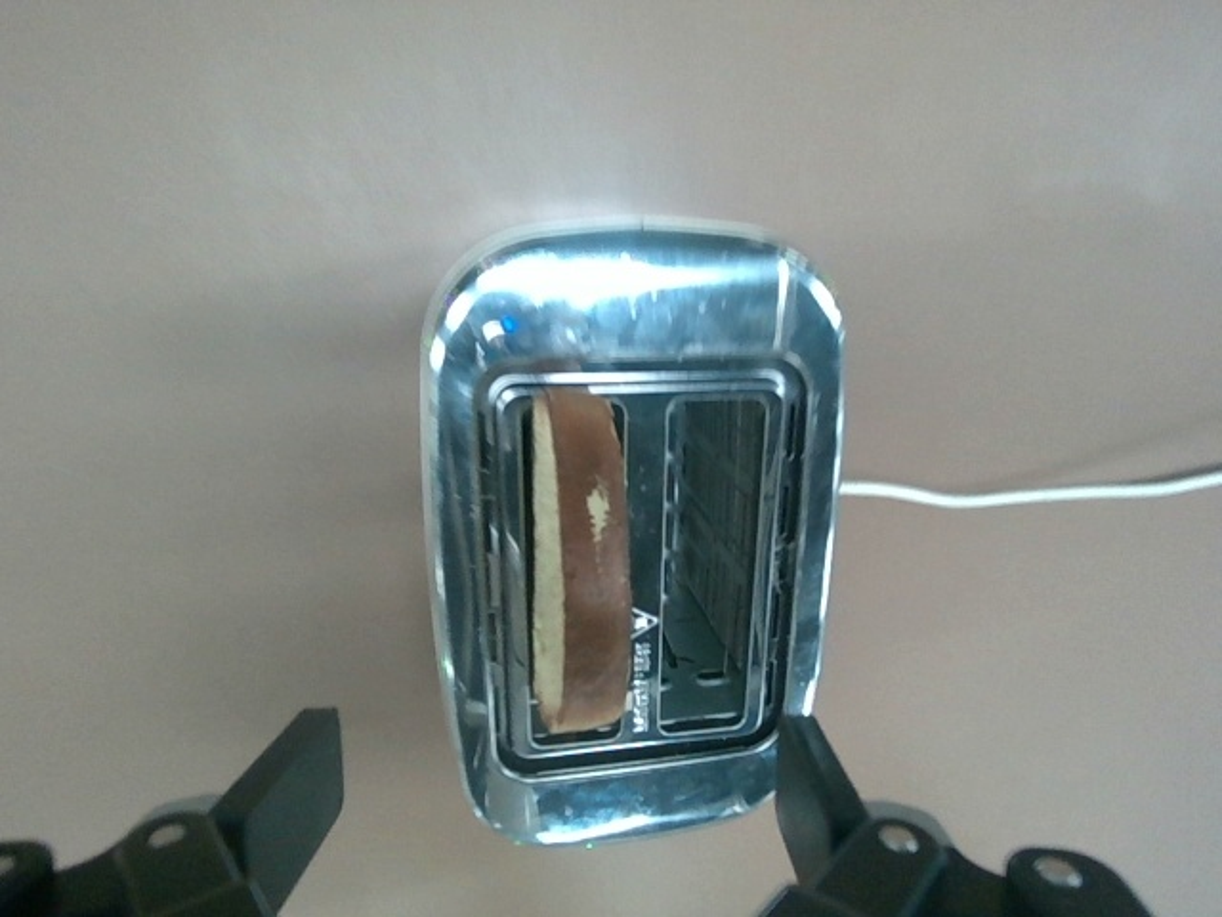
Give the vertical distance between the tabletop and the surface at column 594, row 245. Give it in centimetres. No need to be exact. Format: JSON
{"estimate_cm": 18}
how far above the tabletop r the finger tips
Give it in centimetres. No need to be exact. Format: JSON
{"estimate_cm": 29}
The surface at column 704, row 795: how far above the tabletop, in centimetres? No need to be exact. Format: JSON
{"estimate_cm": 18}
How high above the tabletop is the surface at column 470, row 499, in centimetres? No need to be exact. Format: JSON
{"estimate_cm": 18}
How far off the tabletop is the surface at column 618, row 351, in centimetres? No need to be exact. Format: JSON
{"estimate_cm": 19}
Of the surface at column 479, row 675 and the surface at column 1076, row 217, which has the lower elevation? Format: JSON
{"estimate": "surface at column 1076, row 217"}
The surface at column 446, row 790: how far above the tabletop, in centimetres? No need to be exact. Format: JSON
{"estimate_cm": 0}
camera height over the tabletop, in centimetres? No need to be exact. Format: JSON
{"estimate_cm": 43}
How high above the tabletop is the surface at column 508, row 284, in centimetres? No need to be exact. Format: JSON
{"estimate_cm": 19}
